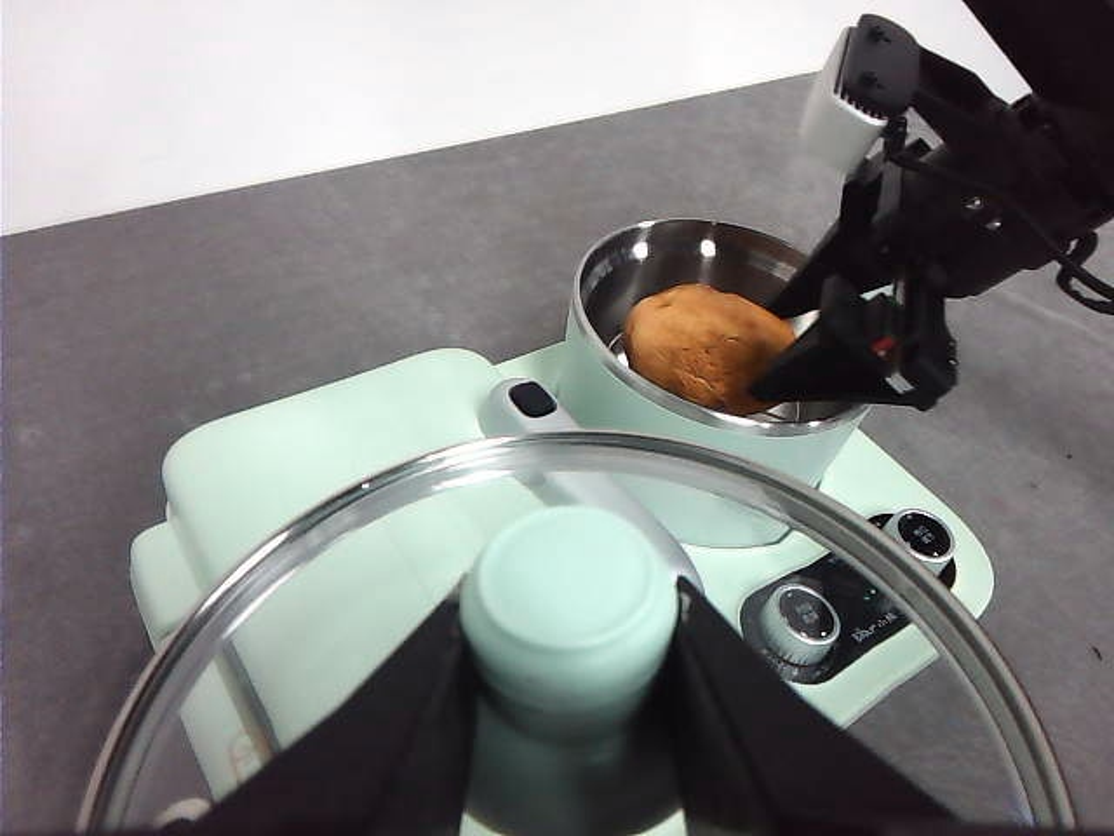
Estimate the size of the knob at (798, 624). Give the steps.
Actual size: about 3.4 cm
Opposite edges: (778, 656), (819, 594)
Size in the image = sqrt((819 - 778)^2 + (656 - 594)^2) = 74 px
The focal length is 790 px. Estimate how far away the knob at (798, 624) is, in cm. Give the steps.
Depth = focal length * actual size / size in the image = 790 * 3.4 / 74 = 36.3 cm
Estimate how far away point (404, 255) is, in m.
0.609
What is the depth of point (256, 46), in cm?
57.6
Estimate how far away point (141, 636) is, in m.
0.378
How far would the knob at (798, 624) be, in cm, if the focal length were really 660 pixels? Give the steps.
Depth = focal length * actual size / size in the image = 660 * 3.4 / 74 = 30.3 cm
